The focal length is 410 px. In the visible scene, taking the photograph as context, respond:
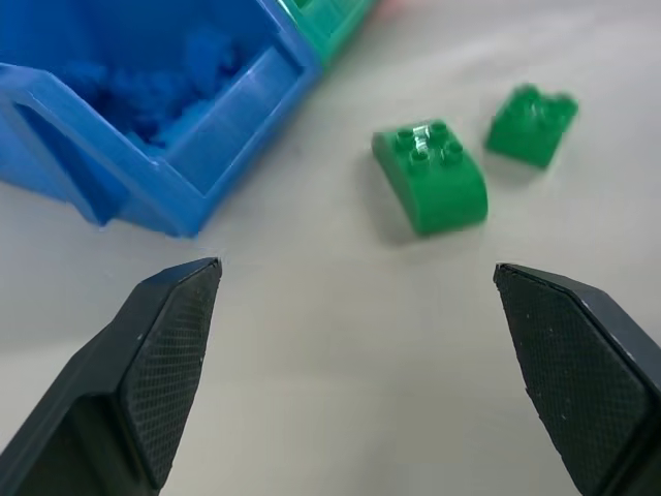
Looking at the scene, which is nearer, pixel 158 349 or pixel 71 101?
pixel 158 349

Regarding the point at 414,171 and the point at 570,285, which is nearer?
the point at 570,285

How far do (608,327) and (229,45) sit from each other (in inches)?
8.12

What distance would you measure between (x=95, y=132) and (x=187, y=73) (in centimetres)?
9.9

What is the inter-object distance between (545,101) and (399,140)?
0.259ft

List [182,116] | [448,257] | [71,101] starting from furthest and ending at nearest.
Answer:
[182,116] > [448,257] > [71,101]

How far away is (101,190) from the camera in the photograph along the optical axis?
6.74 inches

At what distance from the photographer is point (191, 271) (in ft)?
0.284

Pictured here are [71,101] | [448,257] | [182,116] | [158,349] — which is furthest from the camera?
[182,116]

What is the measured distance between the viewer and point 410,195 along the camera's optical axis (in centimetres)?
17.1

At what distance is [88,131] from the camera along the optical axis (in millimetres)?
137

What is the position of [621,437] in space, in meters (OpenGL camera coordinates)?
(0.044, -0.028, -0.060)

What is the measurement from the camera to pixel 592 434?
0.216 ft

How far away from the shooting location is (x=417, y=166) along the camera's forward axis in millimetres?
169

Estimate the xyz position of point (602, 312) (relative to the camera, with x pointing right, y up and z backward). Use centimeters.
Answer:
(4.7, -1.1, -6.9)

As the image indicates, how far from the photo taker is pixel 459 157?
0.169 metres

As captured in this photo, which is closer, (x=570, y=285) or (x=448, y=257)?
(x=570, y=285)

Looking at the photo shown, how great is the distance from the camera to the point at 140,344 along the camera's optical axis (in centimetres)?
6.2

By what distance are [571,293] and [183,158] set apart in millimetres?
135

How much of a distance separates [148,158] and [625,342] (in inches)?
5.78

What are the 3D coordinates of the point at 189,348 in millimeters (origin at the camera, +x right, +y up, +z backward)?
(-27, -19, -79)

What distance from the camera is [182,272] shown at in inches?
3.36

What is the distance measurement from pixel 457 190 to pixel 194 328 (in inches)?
4.78
